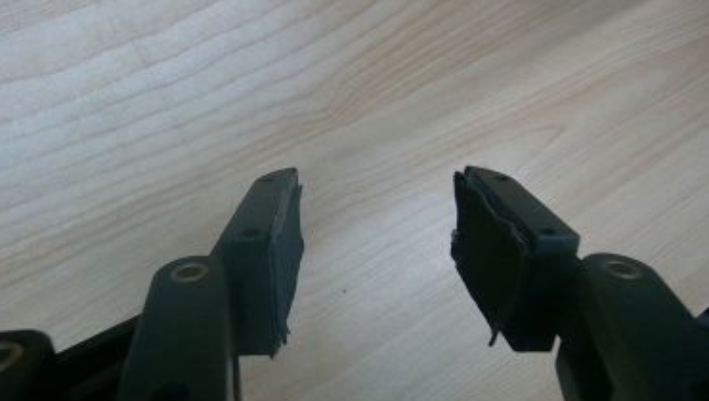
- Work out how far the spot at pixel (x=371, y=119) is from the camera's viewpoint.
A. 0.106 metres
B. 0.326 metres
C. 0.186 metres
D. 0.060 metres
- C. 0.186 metres
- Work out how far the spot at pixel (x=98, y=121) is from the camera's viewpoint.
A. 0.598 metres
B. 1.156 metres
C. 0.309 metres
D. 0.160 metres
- D. 0.160 metres
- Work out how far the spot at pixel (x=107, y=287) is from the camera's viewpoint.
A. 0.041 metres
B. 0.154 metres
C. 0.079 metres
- B. 0.154 metres
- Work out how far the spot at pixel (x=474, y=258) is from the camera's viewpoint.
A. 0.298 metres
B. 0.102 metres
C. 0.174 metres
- B. 0.102 metres
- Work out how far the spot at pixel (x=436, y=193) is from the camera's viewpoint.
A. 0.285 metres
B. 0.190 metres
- B. 0.190 metres
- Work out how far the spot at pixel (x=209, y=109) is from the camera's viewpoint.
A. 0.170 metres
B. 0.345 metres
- A. 0.170 metres
